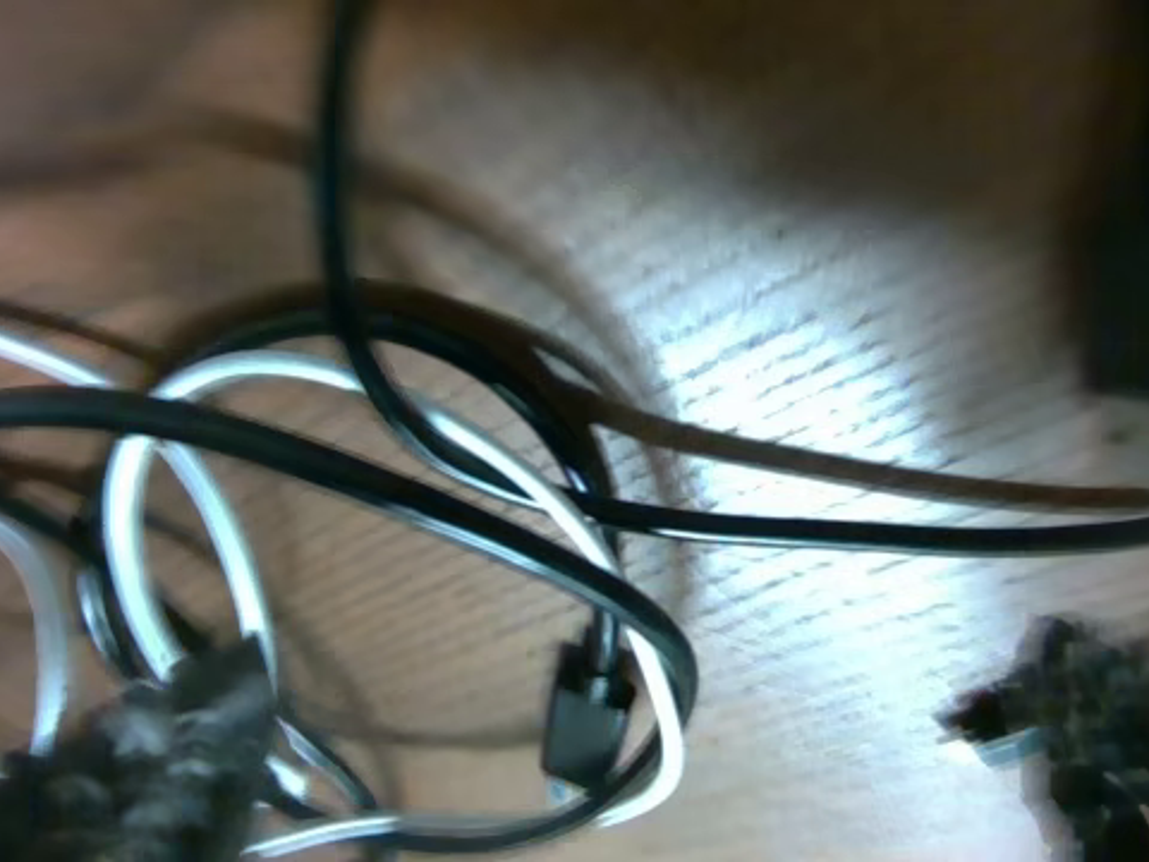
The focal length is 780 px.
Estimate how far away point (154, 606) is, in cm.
13.4
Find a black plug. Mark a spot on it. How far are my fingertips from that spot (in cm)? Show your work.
Where the fingertips would meet: at (632, 713), depth ≈ 9.5 cm
Black plug: at (585, 709), depth ≈ 13.7 cm
Ahead = object depth - fingertip depth = 13.7 - 9.5 = 4.2 cm
Right of the fingertips ≈ -0.8 cm
Down from the fingertips ≈ 1.5 cm
Total distance = √(ahead² + right² + down²) = √(4.2² + (-0.8)² + 1.5²) = 4.5 cm
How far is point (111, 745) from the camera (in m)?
0.069
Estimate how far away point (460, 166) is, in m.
0.093
